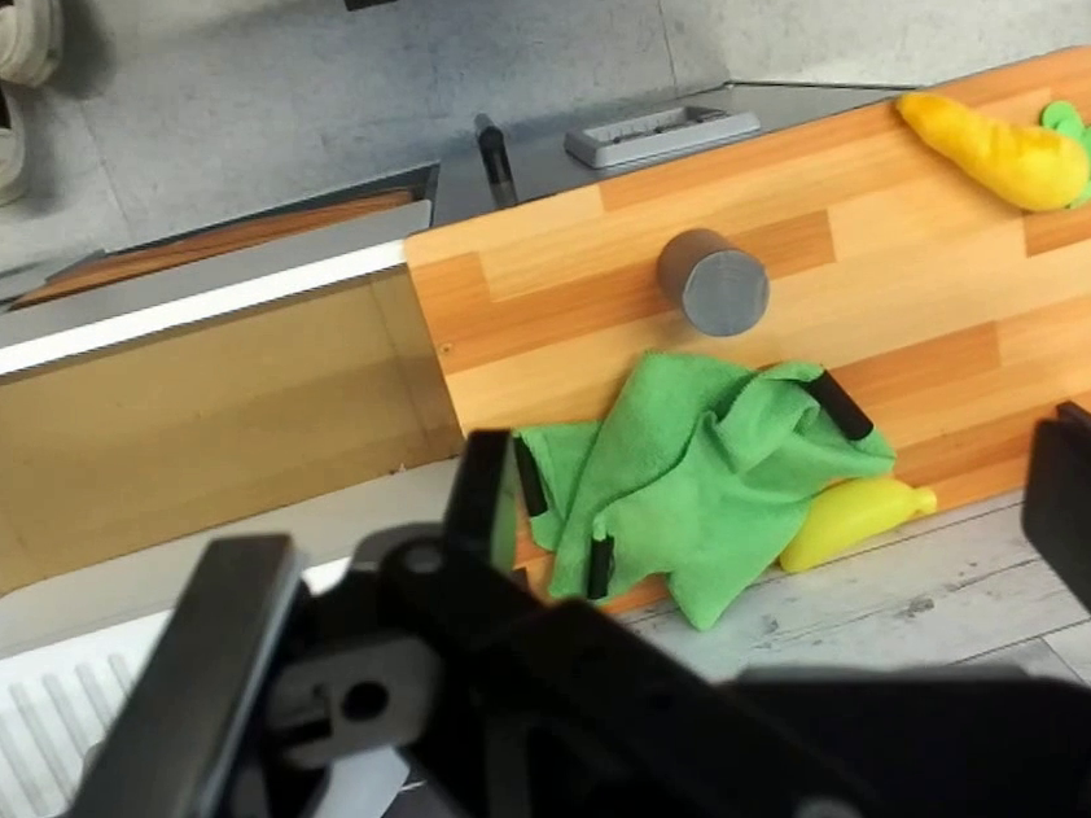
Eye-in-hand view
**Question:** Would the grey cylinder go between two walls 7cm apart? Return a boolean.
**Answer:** true

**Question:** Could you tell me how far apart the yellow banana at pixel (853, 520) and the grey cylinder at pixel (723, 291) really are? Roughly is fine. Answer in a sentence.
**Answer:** distance from the yellow banana to the grey cylinder is roughly 17cm

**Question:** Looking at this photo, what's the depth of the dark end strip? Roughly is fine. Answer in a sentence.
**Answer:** Measured from the camera, the dark end strip is 51cm away.

